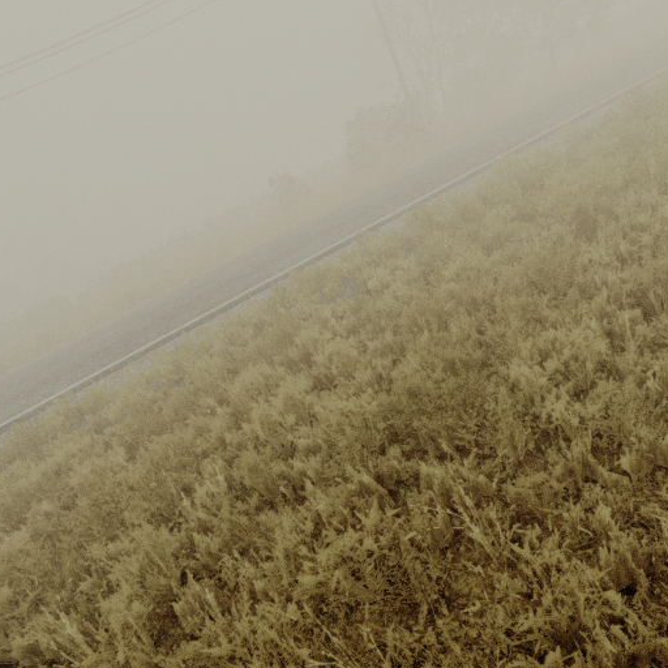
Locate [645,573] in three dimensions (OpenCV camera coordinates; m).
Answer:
(1.68, 1.29, 2.21)

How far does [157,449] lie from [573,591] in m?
4.20

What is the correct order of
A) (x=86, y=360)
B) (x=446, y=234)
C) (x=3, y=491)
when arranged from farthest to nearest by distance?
(x=86, y=360)
(x=446, y=234)
(x=3, y=491)

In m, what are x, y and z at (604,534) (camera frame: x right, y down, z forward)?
(1.57, 1.16, 2.38)

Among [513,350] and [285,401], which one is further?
[285,401]

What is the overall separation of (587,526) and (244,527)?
2.48 meters

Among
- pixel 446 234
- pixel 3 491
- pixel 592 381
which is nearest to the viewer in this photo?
pixel 592 381

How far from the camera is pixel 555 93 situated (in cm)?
1996

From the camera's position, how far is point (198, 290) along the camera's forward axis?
1338 cm

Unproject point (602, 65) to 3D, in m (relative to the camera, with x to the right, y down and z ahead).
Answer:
(14.58, -14.56, 22.72)

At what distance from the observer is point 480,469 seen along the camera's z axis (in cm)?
328

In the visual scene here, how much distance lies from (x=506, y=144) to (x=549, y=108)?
13.5 feet

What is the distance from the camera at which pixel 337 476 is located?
3.58m

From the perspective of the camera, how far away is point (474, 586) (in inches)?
99.8

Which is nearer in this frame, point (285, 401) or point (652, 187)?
point (285, 401)

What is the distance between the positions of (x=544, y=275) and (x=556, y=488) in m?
2.99

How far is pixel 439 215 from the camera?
29.5 ft

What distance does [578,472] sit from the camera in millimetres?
2764

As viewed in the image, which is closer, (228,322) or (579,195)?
(579,195)

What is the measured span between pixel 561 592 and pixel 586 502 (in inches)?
32.8

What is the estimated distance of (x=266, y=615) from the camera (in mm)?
2276

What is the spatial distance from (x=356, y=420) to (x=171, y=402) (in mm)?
3118
